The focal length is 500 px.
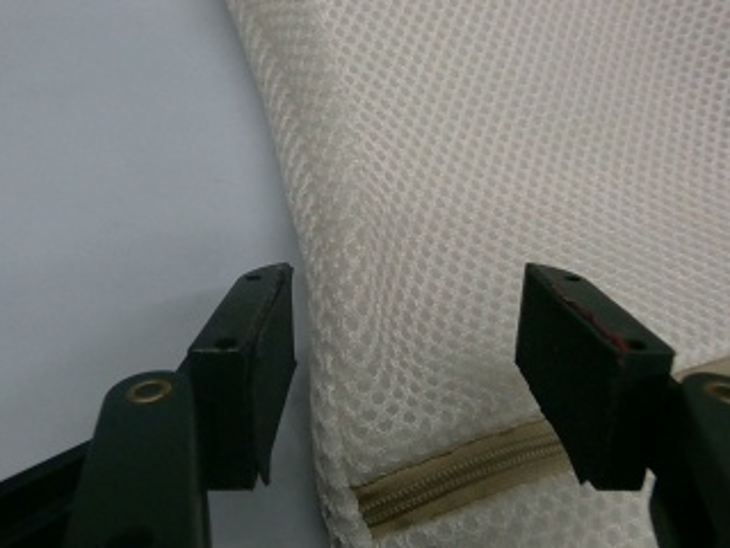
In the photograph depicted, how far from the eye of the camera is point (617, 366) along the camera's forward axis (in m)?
0.070

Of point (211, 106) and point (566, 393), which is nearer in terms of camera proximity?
point (566, 393)

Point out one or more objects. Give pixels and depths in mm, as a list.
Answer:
- zipper (471, 473): 93 mm

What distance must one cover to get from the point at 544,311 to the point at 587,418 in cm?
2.0

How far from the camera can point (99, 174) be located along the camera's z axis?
0.451ft

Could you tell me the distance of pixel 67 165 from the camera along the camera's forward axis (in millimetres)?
138

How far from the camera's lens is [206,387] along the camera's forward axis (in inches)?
2.74

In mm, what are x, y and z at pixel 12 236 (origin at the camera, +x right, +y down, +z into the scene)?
(-92, -10, 127)

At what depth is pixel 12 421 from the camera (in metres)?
0.111

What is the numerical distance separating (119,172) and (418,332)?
0.095 metres

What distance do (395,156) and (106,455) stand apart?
0.359 feet

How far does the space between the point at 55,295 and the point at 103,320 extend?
14 mm

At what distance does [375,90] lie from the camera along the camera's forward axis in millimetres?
155

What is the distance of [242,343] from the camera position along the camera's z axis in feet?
0.231

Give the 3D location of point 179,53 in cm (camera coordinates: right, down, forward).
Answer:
(-6.0, -7.1, 15.9)

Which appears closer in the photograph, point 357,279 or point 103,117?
point 357,279

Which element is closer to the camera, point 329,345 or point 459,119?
point 329,345

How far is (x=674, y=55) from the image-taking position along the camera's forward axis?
18.5 cm
